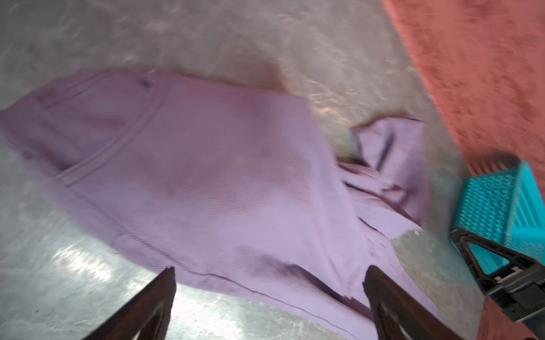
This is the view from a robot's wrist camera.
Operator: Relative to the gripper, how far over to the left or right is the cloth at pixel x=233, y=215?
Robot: For the cloth at pixel x=233, y=215: 3.5 cm left.
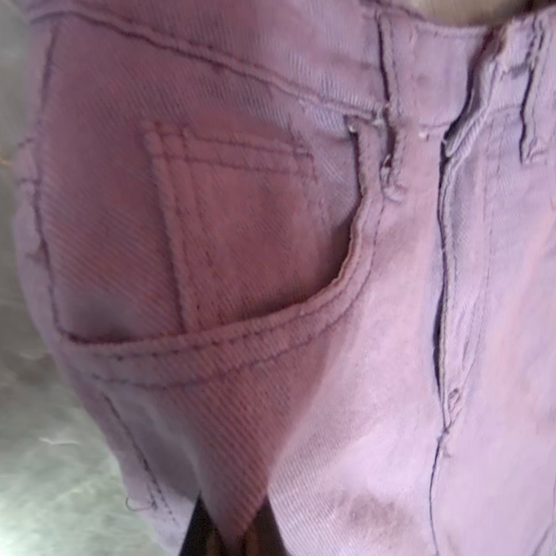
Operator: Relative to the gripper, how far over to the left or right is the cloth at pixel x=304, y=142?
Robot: For the cloth at pixel x=304, y=142: 2.4 cm right.
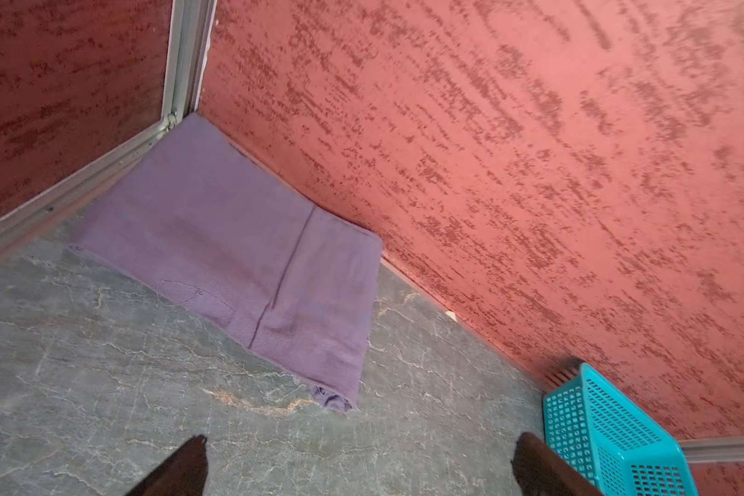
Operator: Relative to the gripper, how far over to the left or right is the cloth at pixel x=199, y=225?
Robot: For the cloth at pixel x=199, y=225: 19.4 cm left.
